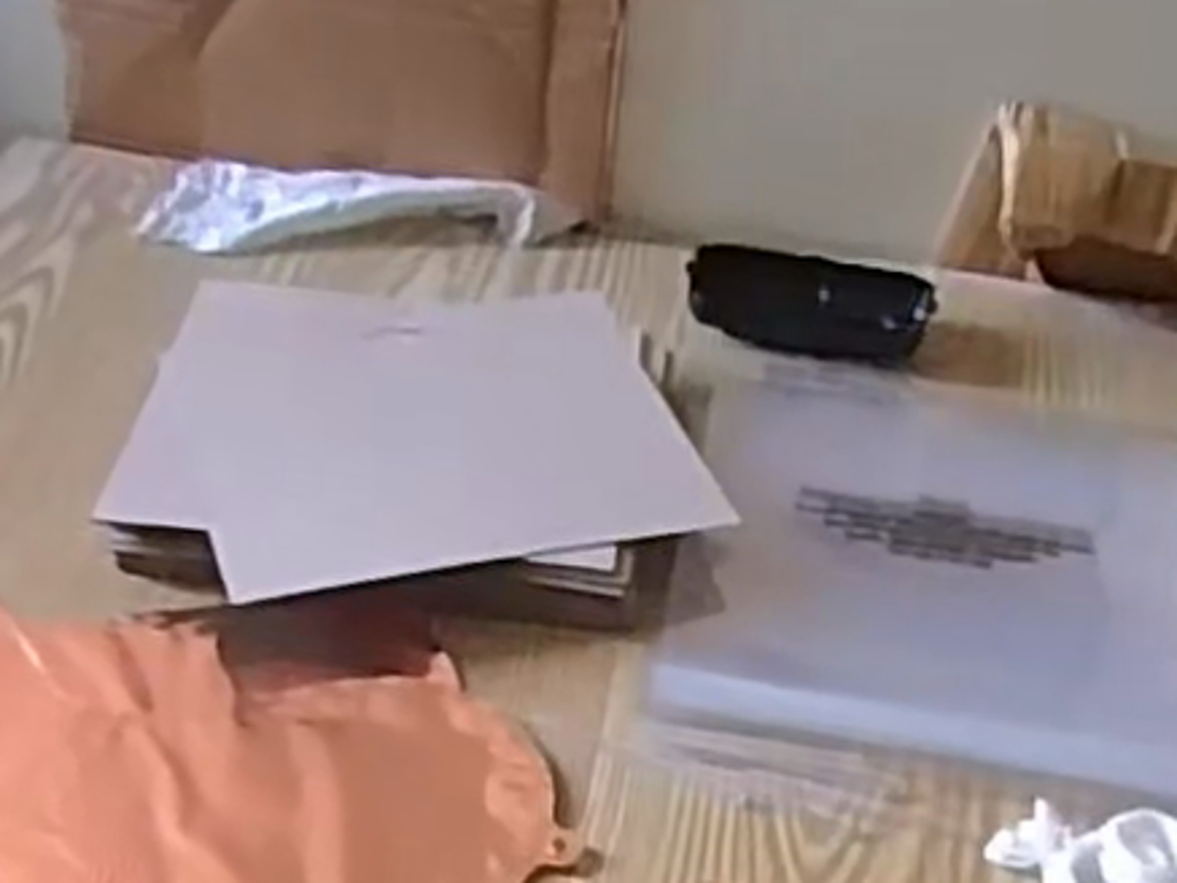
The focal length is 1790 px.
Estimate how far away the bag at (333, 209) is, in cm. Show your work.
Endpoints: (140, 220), (579, 220)
Actual span ≈ 20.9 cm
Span in pixels = 579 - 140 = 439 px
Distance from the camera = focal length × actual span / span in pixels = 1790 × 20.9 / 439 = 85.2 cm
